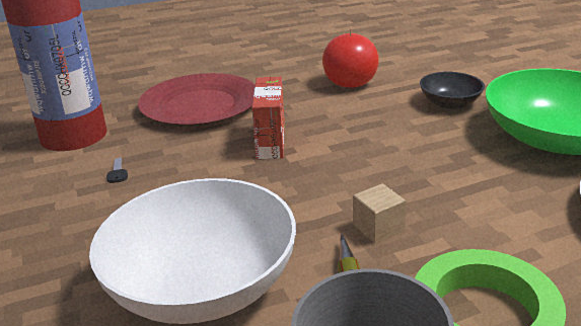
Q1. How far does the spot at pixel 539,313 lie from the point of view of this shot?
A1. Around 44.5 cm.

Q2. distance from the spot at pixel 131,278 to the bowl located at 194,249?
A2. About 6.3 cm.

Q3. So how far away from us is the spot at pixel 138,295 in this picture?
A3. 50.7 cm.

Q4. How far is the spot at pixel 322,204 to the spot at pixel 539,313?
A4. Around 23.9 cm, point to point.

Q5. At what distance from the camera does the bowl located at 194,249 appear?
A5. The camera is 56.1 cm from the bowl located at 194,249.

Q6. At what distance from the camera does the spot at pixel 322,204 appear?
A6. The depth is 61.9 cm.

